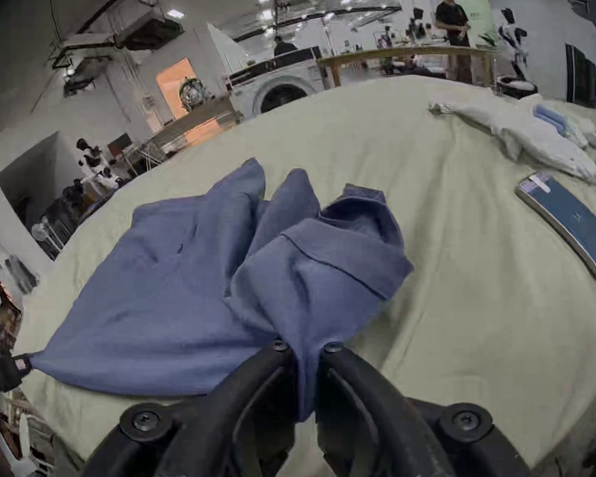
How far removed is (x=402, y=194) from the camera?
207 mm

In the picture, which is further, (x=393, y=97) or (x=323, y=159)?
(x=393, y=97)

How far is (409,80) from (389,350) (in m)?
0.97

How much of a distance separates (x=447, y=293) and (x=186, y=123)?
1.82 m

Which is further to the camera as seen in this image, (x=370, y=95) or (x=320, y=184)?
(x=370, y=95)

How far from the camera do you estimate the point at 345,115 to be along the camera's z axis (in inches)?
17.75

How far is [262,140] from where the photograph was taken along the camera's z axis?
1.616ft

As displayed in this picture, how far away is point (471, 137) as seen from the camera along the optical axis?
23.6 centimetres

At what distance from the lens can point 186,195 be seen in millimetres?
407

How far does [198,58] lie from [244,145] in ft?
20.77

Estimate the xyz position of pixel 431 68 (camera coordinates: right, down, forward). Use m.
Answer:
(2.304, -2.985, 2.574)

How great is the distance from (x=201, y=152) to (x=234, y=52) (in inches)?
292.03

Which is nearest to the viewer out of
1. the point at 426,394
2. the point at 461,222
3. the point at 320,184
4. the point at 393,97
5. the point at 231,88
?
the point at 426,394

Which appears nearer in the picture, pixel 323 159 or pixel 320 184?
pixel 320 184

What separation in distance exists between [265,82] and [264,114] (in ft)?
2.11

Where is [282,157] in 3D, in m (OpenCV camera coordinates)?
(-0.028, -0.145, 0.373)

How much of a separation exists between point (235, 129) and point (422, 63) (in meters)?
4.15

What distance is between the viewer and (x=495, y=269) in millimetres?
120

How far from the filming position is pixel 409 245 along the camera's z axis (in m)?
0.17

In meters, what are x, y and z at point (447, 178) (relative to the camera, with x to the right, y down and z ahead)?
(0.165, -0.067, 0.199)

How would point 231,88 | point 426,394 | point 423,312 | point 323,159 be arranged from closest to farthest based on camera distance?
point 426,394 < point 423,312 < point 323,159 < point 231,88

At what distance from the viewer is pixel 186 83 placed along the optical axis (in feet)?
4.24

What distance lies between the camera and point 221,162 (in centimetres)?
48.1
